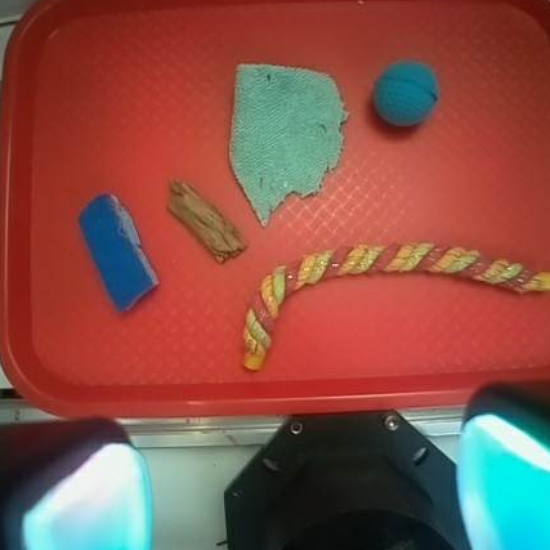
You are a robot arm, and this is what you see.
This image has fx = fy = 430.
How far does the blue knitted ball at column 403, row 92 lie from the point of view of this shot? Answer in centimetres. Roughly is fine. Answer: 25
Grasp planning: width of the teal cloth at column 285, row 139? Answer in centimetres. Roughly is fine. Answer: 7
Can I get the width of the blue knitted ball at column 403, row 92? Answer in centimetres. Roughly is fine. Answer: 4
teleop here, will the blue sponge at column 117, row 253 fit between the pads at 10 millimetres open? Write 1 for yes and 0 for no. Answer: 0
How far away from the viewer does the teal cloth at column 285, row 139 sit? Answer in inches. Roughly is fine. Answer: 11
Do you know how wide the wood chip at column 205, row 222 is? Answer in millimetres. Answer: 23
